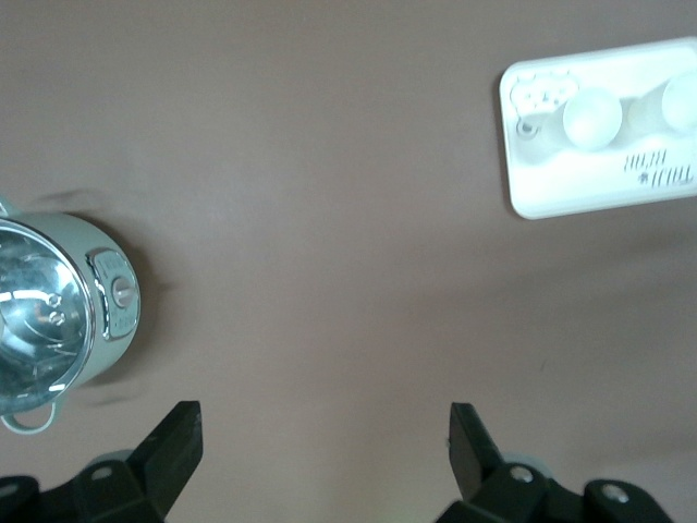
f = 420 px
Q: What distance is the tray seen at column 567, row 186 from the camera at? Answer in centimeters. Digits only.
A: 62.7
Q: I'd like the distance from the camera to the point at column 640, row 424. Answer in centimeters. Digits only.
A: 67.4
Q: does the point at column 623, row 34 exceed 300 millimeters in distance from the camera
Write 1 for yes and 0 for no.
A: 1
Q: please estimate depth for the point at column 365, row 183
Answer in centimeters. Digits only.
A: 62.0
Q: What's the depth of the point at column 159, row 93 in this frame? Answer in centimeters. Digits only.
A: 59.9
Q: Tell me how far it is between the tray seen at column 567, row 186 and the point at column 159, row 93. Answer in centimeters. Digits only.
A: 61.2
